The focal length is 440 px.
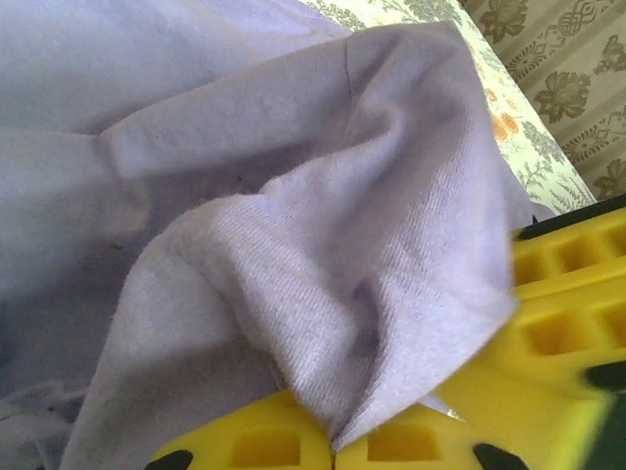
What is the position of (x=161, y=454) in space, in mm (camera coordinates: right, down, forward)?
(-22, 32, 64)

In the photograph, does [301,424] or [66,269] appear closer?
[301,424]

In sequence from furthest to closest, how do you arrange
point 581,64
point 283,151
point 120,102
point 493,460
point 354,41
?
point 581,64, point 120,102, point 283,151, point 354,41, point 493,460

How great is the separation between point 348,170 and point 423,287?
0.032 m

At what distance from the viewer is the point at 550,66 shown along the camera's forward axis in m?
0.579

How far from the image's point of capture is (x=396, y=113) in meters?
0.102

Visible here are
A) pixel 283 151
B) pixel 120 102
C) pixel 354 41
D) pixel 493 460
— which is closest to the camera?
pixel 493 460

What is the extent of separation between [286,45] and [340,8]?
15.3 cm

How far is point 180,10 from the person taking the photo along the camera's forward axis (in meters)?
0.221

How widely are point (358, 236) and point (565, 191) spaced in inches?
19.10

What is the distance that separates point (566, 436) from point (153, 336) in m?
0.078

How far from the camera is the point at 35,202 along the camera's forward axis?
143 mm

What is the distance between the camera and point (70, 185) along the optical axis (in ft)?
0.488

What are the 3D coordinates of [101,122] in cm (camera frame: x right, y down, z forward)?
(-9.1, -4.8, 19.0)

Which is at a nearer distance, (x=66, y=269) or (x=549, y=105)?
(x=66, y=269)

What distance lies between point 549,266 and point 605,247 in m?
0.012

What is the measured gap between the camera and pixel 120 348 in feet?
0.282

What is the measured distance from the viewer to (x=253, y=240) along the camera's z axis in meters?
0.076

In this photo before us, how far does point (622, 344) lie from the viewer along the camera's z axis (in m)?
0.079

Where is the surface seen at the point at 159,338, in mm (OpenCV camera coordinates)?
(-30, 20, 85)

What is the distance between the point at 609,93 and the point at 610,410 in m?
0.604

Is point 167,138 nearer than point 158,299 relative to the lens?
No

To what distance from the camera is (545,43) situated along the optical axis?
1.893 ft
